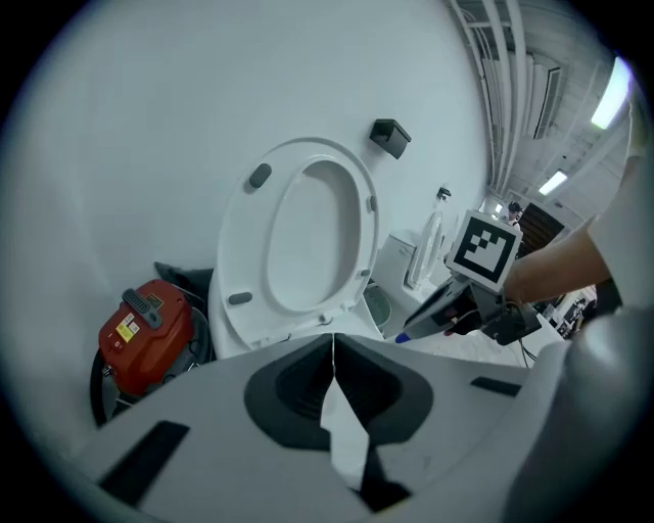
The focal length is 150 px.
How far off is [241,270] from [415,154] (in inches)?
45.76

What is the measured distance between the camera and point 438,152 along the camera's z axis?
0.95m

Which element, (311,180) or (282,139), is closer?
(311,180)

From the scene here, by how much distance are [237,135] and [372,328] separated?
0.72m

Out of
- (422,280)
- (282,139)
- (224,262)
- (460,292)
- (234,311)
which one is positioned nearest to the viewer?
(460,292)

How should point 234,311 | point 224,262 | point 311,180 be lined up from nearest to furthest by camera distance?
point 224,262 < point 234,311 < point 311,180

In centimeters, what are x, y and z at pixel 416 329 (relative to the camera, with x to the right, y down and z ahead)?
(12.2, 9.9, 19.1)

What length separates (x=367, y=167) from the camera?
68.7cm

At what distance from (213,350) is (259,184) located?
1.548 ft

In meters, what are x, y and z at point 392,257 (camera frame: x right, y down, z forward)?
(0.353, -0.011, 0.830)

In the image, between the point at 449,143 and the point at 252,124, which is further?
the point at 449,143

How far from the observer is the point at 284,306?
0.28 meters

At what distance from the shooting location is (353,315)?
480 millimetres

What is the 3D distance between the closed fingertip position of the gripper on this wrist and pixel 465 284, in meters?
0.15

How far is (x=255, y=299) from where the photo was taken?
250mm

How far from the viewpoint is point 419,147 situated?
0.81 m

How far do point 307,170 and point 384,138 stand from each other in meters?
0.56

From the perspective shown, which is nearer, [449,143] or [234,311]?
[234,311]

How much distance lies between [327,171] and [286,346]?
29.2 centimetres

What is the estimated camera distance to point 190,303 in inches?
14.41

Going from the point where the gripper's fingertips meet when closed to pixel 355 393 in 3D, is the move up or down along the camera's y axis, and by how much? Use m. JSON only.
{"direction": "down", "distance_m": 0.033}

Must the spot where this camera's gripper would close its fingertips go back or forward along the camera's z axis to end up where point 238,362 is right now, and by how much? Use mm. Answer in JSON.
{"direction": "back", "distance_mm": 46}

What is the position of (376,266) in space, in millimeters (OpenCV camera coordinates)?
(287, 39, 924)

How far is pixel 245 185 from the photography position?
0.18m

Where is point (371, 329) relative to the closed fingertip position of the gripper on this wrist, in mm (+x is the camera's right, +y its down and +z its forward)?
(123, 167, 344)

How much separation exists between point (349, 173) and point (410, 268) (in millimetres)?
668

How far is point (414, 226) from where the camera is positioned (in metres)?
1.35
